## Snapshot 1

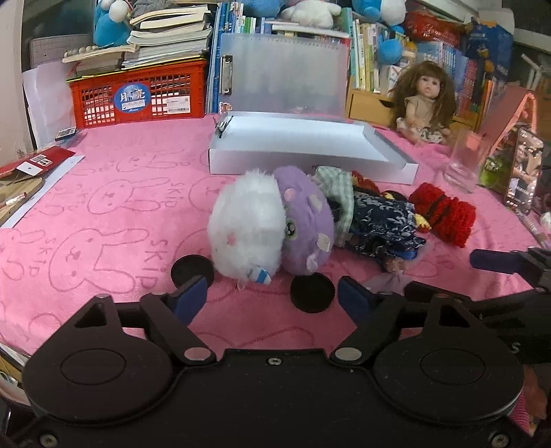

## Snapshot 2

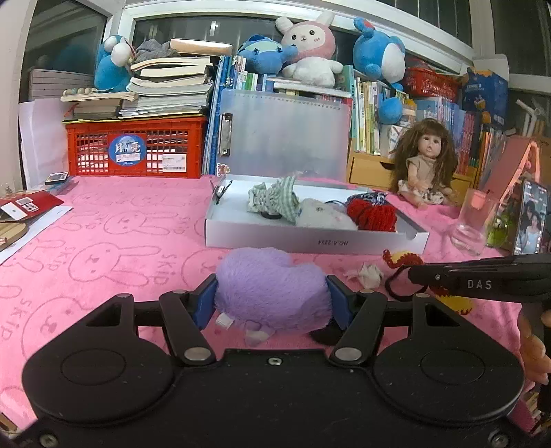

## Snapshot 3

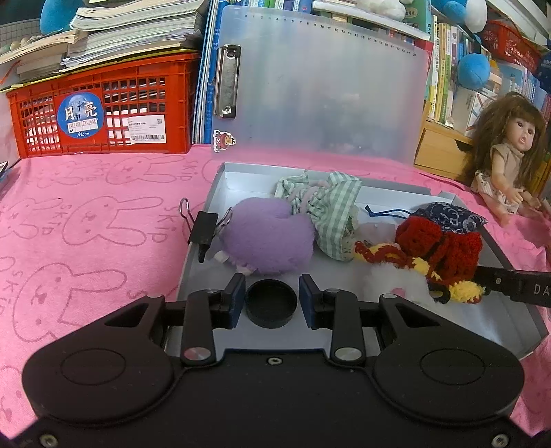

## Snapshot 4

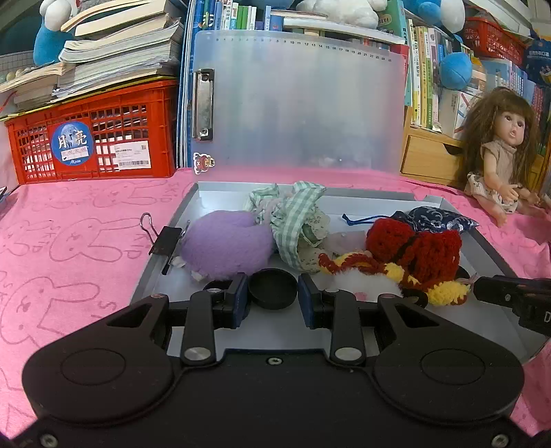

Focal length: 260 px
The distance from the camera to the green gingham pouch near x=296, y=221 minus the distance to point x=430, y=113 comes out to -239 mm.
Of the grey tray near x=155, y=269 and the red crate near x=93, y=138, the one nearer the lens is the grey tray.
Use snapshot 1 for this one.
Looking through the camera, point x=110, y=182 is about 292 mm away.
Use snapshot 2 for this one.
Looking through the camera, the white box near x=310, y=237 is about 293 mm away.
